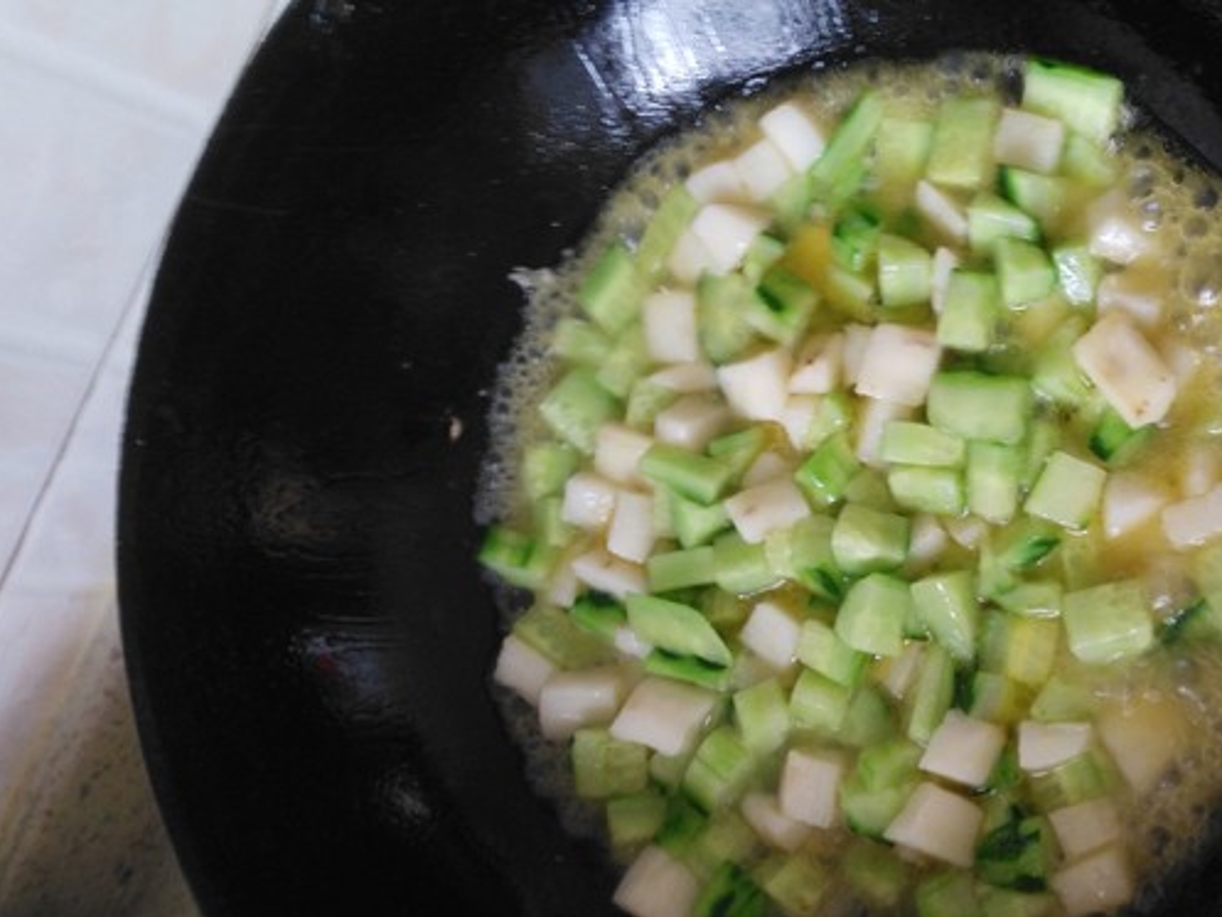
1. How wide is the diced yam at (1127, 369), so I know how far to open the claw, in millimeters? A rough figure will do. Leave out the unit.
14
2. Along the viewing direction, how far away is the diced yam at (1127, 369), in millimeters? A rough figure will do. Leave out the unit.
429
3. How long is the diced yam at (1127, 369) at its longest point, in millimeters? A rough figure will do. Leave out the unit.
24
